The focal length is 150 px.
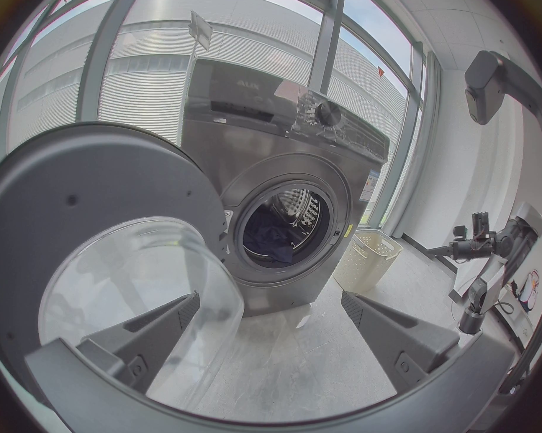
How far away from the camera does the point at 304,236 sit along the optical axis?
600 millimetres

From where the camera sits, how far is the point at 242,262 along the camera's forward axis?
0.434 metres

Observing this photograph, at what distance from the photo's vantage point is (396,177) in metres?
1.644

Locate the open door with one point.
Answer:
(102,186)

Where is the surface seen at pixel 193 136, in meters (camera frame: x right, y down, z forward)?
(-0.142, -0.148, 0.240)

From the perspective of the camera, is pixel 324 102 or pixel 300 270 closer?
pixel 324 102

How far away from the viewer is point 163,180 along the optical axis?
0.128 meters

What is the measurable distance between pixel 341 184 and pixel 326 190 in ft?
0.166

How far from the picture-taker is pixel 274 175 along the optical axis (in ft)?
1.118

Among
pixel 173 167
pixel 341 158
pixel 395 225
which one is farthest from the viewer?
pixel 395 225

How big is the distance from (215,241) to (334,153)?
342mm

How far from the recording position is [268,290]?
0.540 m

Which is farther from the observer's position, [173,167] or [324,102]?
[324,102]

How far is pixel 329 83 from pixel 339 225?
1.026 m

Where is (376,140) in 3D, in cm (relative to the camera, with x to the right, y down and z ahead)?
(32.0, -22.8, 37.6)

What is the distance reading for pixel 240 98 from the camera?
0.740 feet

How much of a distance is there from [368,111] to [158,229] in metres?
1.685

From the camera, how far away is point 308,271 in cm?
56.6
